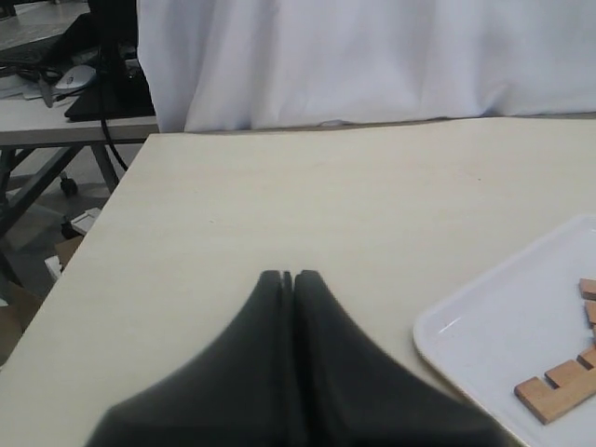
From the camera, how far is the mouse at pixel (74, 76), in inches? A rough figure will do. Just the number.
29
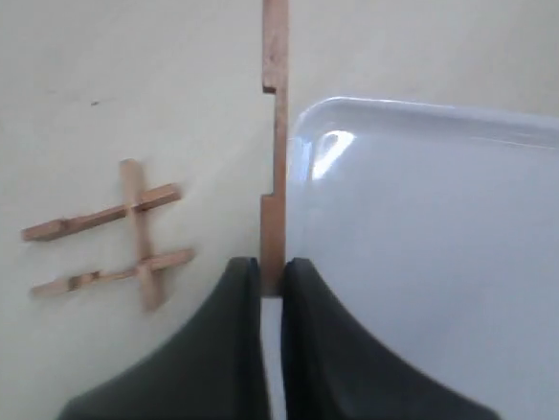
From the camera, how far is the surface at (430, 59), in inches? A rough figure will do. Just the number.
11
